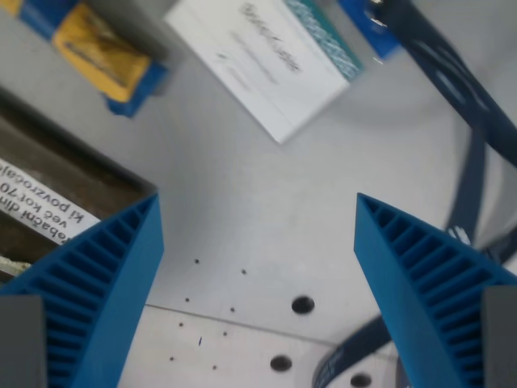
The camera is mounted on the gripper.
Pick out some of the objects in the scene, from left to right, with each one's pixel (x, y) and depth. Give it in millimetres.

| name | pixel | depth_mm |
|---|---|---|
| brown tobacco pouch | [54, 187] | 330 |
| yellow and blue wrapper | [124, 75] | 276 |
| white cardboard box | [283, 61] | 300 |
| dark blue lanyard | [489, 124] | 313 |

